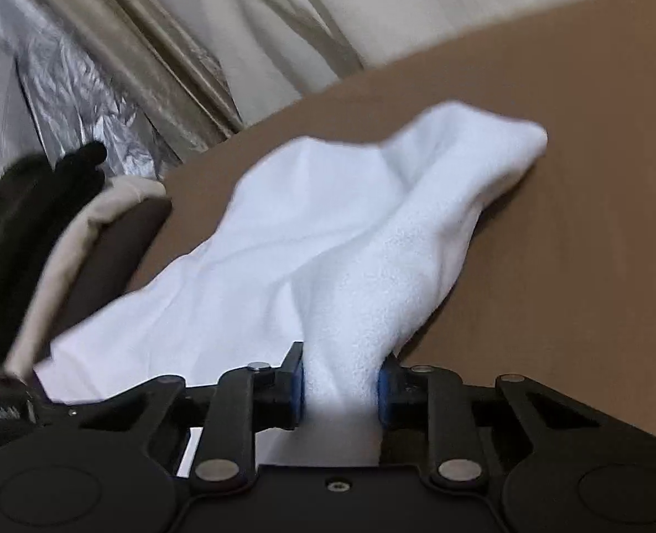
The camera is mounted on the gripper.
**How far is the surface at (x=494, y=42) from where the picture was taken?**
30.8 cm

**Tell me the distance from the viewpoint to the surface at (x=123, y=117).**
109.0 cm

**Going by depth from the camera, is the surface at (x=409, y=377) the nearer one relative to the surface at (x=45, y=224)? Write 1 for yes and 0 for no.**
1

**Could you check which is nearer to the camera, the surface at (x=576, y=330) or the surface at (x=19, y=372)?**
the surface at (x=576, y=330)

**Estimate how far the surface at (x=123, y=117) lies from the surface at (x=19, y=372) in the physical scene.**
97.8 cm

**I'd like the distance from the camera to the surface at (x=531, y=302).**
13.7 cm

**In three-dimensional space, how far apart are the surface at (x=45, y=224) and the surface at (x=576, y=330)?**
54.5 cm

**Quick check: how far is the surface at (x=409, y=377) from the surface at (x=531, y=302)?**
6.7 cm

